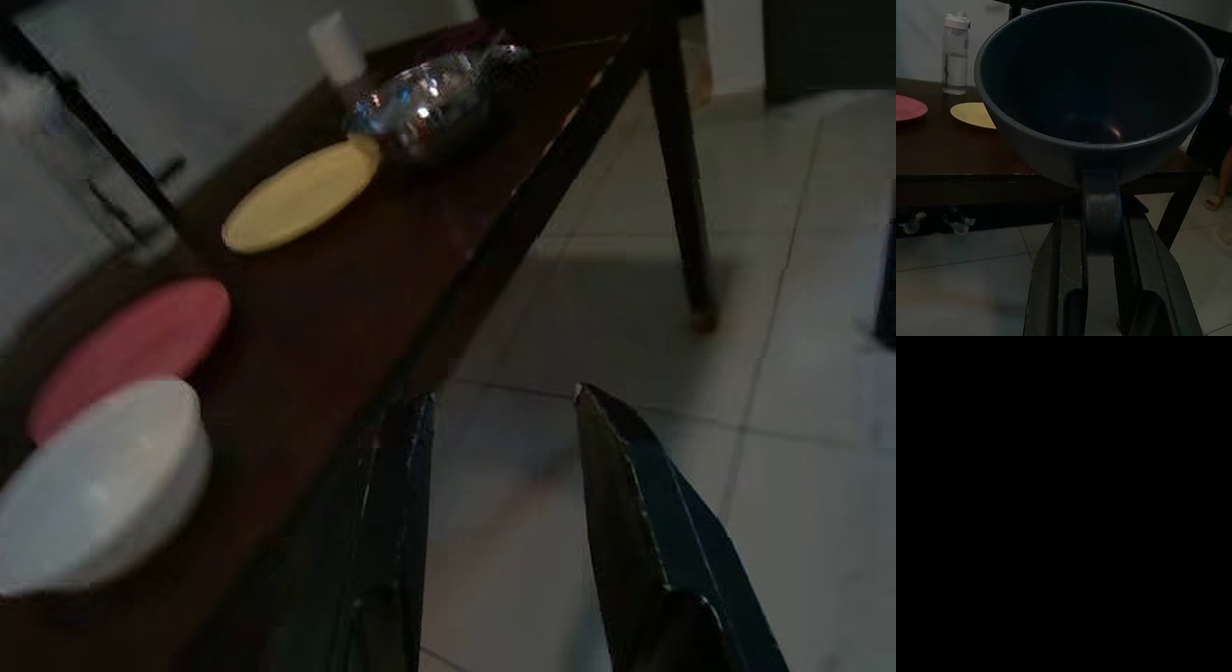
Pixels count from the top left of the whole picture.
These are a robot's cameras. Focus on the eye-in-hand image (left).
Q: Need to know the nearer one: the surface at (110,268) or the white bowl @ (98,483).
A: The white bowl @ (98,483), I think.
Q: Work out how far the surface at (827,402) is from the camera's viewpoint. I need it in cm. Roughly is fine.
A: It's 94 cm away.
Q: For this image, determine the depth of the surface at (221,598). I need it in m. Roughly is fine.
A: 0.29 m or so.
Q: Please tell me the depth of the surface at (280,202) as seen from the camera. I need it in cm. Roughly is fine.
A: 69 cm, roughly.
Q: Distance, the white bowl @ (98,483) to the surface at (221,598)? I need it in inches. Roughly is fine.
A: The distance is about 6 in.
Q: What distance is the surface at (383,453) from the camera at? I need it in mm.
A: I'd say 80 mm.
